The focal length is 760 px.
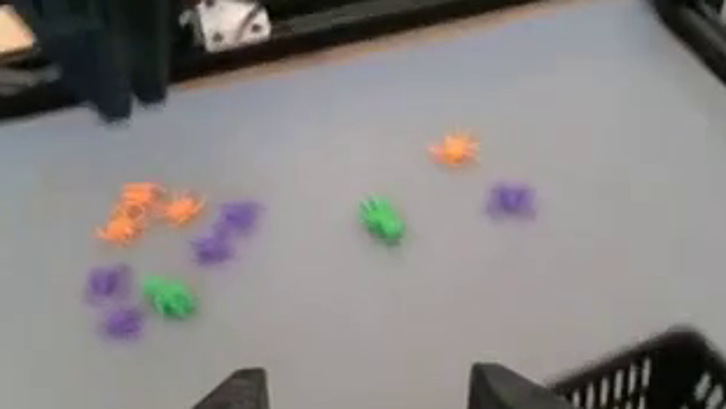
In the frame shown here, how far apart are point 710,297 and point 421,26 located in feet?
0.995

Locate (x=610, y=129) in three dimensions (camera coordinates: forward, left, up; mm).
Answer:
(502, -154, 45)

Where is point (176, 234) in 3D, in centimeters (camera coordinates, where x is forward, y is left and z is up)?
(46.4, 11.6, -1.9)

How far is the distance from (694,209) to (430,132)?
165 millimetres

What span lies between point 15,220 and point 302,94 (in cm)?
21.6

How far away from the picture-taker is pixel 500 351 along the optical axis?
1.269 feet

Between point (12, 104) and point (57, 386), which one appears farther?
point (12, 104)

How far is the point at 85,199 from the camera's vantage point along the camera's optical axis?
49.4cm

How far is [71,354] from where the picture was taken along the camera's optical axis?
40.4cm

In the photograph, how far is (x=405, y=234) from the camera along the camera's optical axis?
0.450m

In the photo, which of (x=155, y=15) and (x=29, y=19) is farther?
(x=155, y=15)

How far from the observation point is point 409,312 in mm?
410

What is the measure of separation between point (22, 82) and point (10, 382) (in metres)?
0.256

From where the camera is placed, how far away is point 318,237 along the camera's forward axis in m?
0.454

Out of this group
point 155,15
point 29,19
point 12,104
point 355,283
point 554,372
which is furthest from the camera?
point 12,104

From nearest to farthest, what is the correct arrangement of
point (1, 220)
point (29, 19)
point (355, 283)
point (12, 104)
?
1. point (29, 19)
2. point (355, 283)
3. point (1, 220)
4. point (12, 104)

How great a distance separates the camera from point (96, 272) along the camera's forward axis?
446 mm

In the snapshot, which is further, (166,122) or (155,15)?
(166,122)

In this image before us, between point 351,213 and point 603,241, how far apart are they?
0.144 m

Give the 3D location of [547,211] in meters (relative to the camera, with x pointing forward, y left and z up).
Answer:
(0.456, -0.106, -0.005)

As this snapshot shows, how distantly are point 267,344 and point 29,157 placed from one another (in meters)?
0.253

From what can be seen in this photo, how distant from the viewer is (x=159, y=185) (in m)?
0.497

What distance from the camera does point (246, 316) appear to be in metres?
0.415
